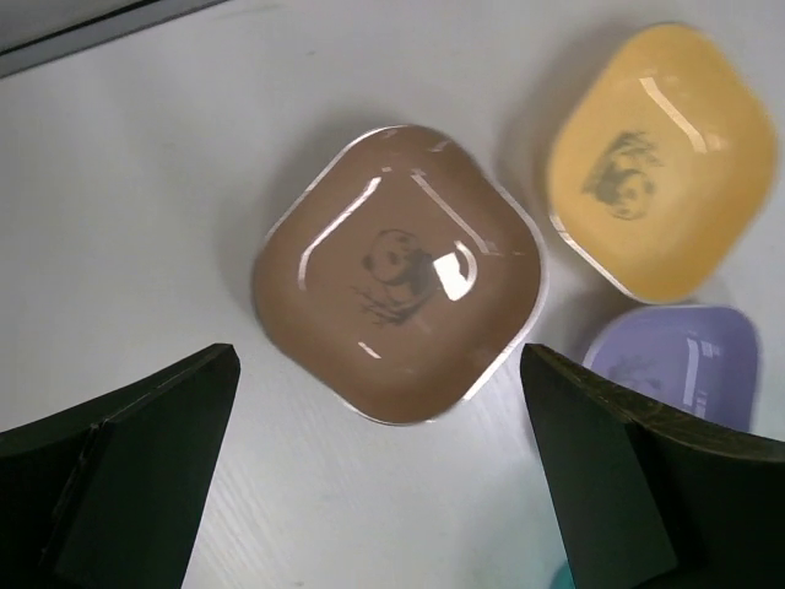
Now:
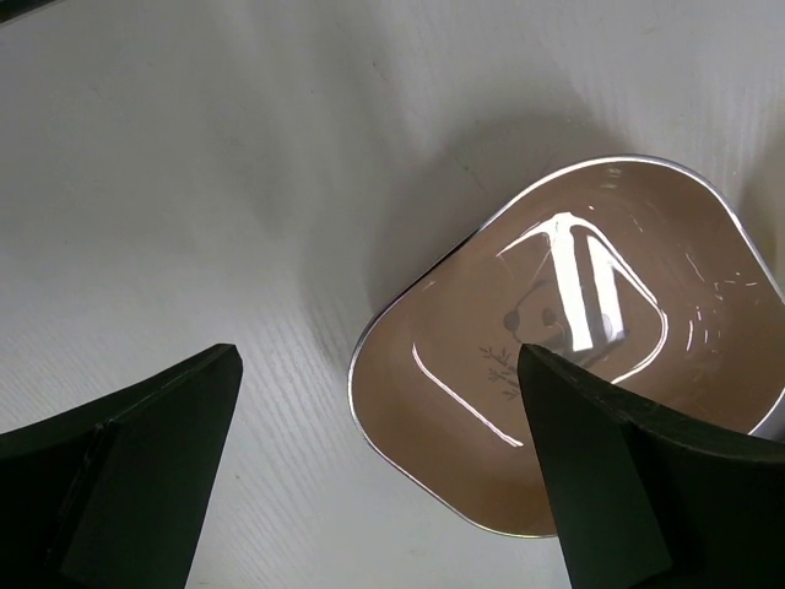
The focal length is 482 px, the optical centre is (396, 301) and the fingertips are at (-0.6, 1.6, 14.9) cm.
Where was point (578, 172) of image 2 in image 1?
[366, 141]
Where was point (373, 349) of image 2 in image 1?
[268, 276]
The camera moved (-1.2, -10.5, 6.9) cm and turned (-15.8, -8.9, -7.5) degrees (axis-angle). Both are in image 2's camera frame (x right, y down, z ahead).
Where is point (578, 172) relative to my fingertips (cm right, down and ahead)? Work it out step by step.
Same point in image 1: (366, 141)
Lens distortion: small
Corrected for the turn = (366, 141) rotated by (15.8, 8.9, 7.5) degrees = (477, -25)
Disparity in y = -25 − 172 = -197 px
Pixels from centre = -25 − 301 = -326 px
Depth = (focal length × move down − pixels from centre × move ahead) ÷ disparity = (482 × (-10.5) − (-326) × 6.9) ÷ (-197) = (-5061 − (-2249.4)) ÷ (-197) = -2811.6 ÷ (-197) = 14.3 cm
Right of the camera = (x − centre x) × depth ÷ focal length = (578 − 396) × 14.3 ÷ 482 = 5.4 cm
Down from the camera = (y − centre y) × depth ÷ focal length = (172 − 301) × 14.3 ÷ 482 = -3.8 cm
From the fingertips = (right, down, depth) − fingertips = (5.4, -3.8, 14.3) − (-0.6, 1.6, 14.9) = (6.0, -5.4, -0.6) cm
Would the fingertips close on that exact spot? no
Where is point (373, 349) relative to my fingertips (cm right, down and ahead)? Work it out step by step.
Same point in image 1: (268, 276)
Lens distortion: small
Corrected for the turn = (268, 276) rotated by (15.8, 8.9, 7.5) degrees = (354, 128)
Disparity in y = 128 − 349 = -221 px
Pixels from centre = 128 − 301 = -173 px
Depth = (focal length × move down − pixels from centre × move ahead) ÷ disparity = (482 × (-10.5) − (-173) × 6.9) ÷ (-221) = (-5061 − (-1193.7)) ÷ (-221) = -3867.3 ÷ (-221) = 17.5 cm
Right of the camera = (x − centre x) × depth ÷ focal length = (373 − 396) × 17.5 ÷ 482 = -0.8 cm
Down from the camera = (y − centre y) × depth ÷ focal length = (349 − 301) × 17.5 ÷ 482 = 1.7 cm
From the fingertips = (right, down, depth) − fingertips = (-0.8, 1.7, 17.5) − (-0.6, 1.6, 14.9) = (-0.2, 0.1, 2.6) cm
Would the fingertips close on that exact spot? no
